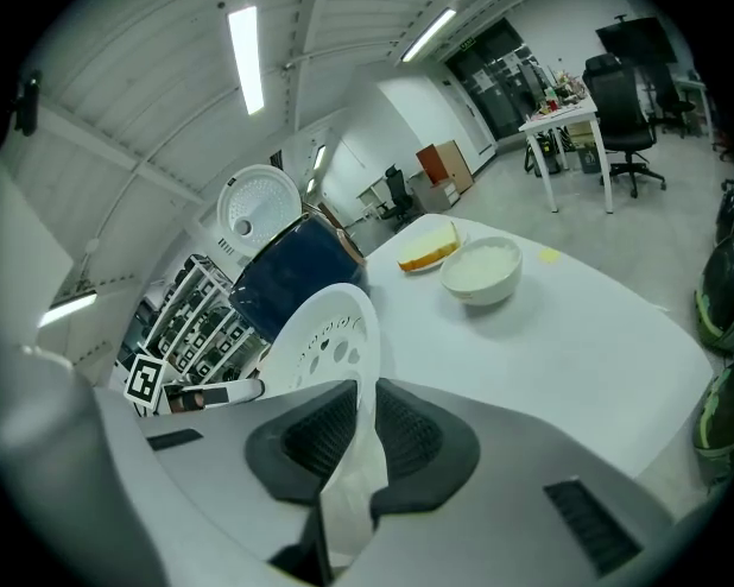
Question: Along the viewing direction, how far away is point <327, 156>? Use metres. Reply in plain English.
Answer: The distance between the camera and point <327, 156> comes out to 4.13 m.

Question: Along the viewing direction, how far away is point <493, 401>? Use metres. Reply in plain English.
Answer: The distance between the camera and point <493, 401> comes out to 0.12 m.

Question: Along the viewing direction, how far away is point <422, 161>? Use metres. Reply in plain English.
Answer: The distance between the camera and point <422, 161> comes out to 2.55 m.

Question: Along the viewing direction, how far away is point <318, 150>? Use metres. Reply in plain English.
Answer: The distance between the camera and point <318, 150> comes out to 3.55 m.

Question: Along the viewing direction, how far away is point <461, 308>? Use metres. Reply in plain English.
Answer: The distance between the camera and point <461, 308> comes out to 0.22 m.

Question: Along the viewing direction, how far away is point <365, 166>? Use metres. Reply in plain English.
Answer: The distance between the camera and point <365, 166> comes out to 3.66 m.

Question: From this vantage point, how far off is point <396, 366>? Use metres. Reply in plain English.
Answer: Measured from the camera, point <396, 366> is 0.22 m away.

Question: How much distance lies between point <396, 366> and point <422, 161>, point to point? Use metres. Reply in plain English.
Answer: A string stretched from point <396, 366> to point <422, 161> would measure 3.42 m.

